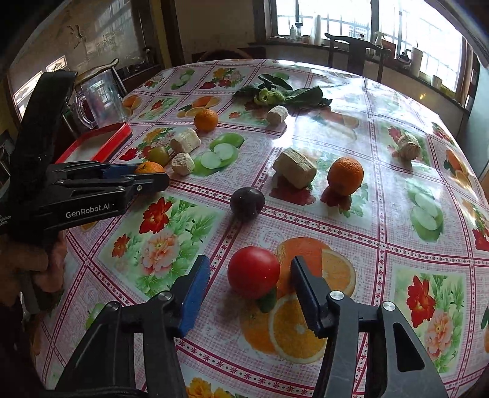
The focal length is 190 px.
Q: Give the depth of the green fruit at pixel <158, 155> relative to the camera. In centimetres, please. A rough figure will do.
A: 19 centimeters
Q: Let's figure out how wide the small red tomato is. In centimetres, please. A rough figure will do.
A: 3 centimeters
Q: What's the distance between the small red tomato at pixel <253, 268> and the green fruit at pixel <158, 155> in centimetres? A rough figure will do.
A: 17 centimeters
